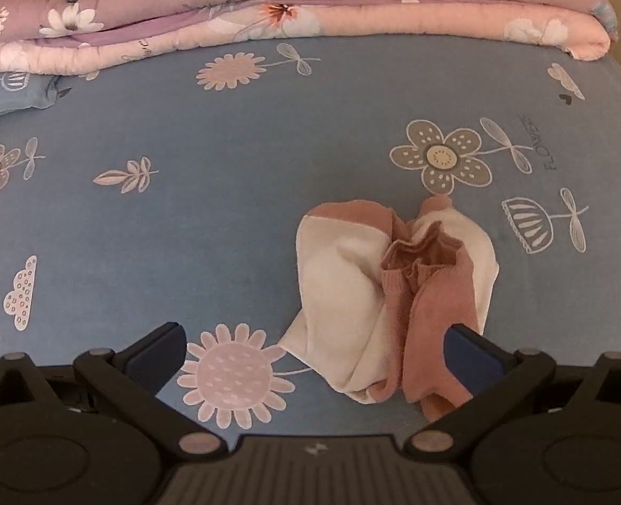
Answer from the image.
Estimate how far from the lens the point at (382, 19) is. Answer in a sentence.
Along the camera's viewing axis, the point at (382, 19) is 76.9 cm out.
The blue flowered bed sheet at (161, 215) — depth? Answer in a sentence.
Along the camera's viewing axis, the blue flowered bed sheet at (161, 215) is 60.1 cm out.
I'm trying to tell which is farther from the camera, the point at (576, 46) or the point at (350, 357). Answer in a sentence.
Looking at the point at (576, 46) and the point at (350, 357), the one further back is the point at (576, 46).
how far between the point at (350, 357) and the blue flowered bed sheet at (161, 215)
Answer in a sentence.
From the point at (350, 357) to the blue flowered bed sheet at (161, 215) it is 37.2 cm.
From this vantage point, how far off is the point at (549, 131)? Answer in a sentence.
Measured from the camera, the point at (549, 131) is 66.4 cm away.
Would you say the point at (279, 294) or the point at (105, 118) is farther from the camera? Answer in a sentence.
Of the two, the point at (279, 294) and the point at (105, 118), the farther is the point at (105, 118).
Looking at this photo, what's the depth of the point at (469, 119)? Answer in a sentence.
Relative to the camera, the point at (469, 119) sits at a depth of 67.9 cm.
